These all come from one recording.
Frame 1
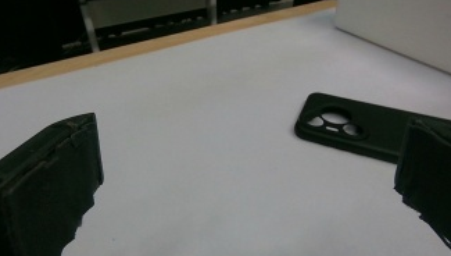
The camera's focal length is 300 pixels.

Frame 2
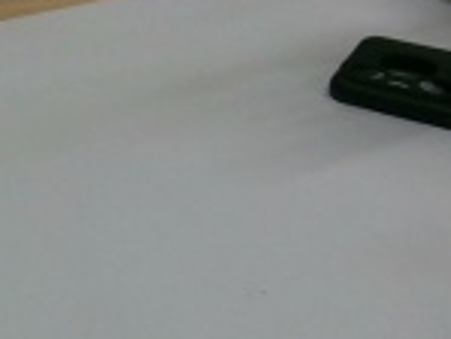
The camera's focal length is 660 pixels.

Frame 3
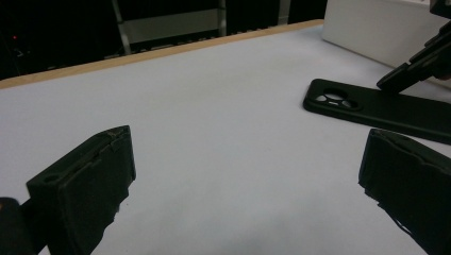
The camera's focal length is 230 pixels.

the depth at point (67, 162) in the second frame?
Measured from the camera, point (67, 162) in the second frame is 28.7 cm away.
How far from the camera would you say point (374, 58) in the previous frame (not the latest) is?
The distance between the lens and point (374, 58) in the previous frame (not the latest) is 37.7 cm.
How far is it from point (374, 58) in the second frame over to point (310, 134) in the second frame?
The real-world distance between point (374, 58) in the second frame and point (310, 134) in the second frame is approximately 8.0 cm.
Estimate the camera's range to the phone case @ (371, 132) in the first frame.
The phone case @ (371, 132) in the first frame appears at a camera distance of 27.6 cm.
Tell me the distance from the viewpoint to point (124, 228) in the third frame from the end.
In camera coordinates, point (124, 228) in the third frame from the end has a depth of 21.1 cm.
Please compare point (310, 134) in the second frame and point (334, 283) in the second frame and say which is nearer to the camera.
Checking point (310, 134) in the second frame against point (334, 283) in the second frame, the one with less depth is point (334, 283) in the second frame.
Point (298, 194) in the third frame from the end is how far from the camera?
Point (298, 194) in the third frame from the end lies at roughly 23.4 cm from the camera.
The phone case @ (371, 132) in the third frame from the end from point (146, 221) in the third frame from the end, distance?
A string stretched from the phone case @ (371, 132) in the third frame from the end to point (146, 221) in the third frame from the end would measure 20.8 cm.
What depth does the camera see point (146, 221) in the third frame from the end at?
The camera is separated from point (146, 221) in the third frame from the end by 21.5 cm.
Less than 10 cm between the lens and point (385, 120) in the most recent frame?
no
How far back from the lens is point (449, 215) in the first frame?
The camera sees point (449, 215) in the first frame at a depth of 7.5 cm.
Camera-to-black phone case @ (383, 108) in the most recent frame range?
In camera coordinates, the black phone case @ (383, 108) in the most recent frame has a depth of 26.4 cm.
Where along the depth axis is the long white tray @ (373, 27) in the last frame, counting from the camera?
The distance between the lens and the long white tray @ (373, 27) in the last frame is 37.5 cm.
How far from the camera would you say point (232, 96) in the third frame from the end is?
Along the camera's viewing axis, point (232, 96) in the third frame from the end is 34.4 cm out.
